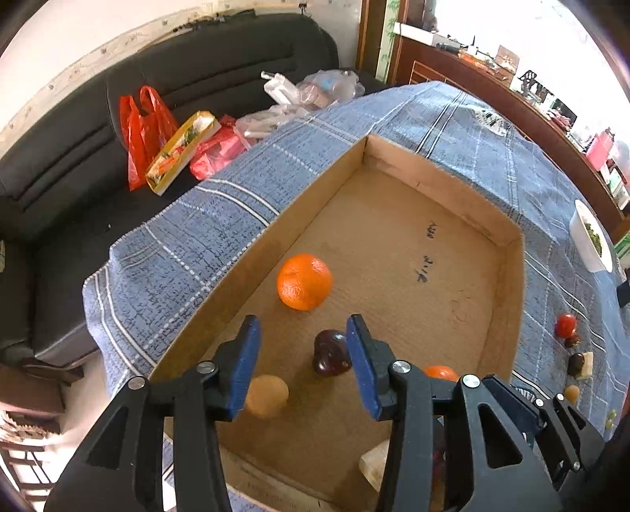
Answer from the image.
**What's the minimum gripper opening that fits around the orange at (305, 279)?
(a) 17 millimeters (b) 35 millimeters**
(b)

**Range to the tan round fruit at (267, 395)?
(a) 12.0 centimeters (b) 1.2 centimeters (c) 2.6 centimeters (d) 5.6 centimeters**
(a)

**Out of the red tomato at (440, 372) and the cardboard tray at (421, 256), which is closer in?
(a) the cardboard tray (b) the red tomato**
(b)

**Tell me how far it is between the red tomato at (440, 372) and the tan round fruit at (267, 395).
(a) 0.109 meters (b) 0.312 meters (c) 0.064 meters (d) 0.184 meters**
(a)

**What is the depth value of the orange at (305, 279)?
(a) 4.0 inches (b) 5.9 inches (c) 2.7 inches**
(b)

